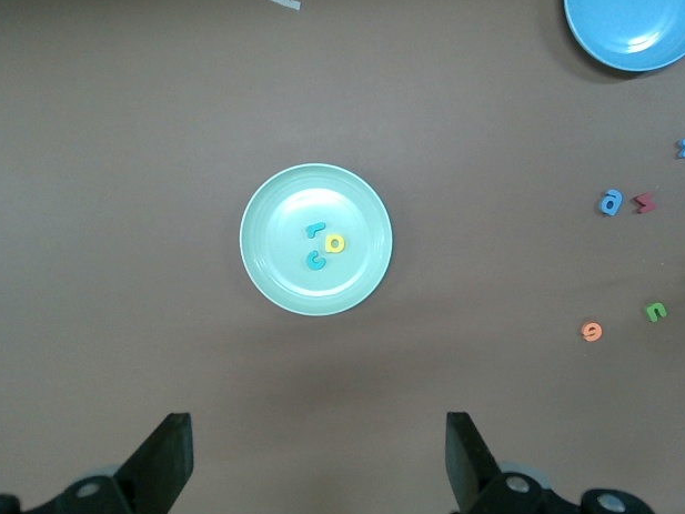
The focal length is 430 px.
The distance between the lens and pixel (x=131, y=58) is 55.8 centimetres.
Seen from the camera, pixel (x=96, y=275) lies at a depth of 58.6 centimetres.
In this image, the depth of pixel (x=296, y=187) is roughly 56.4 centimetres.
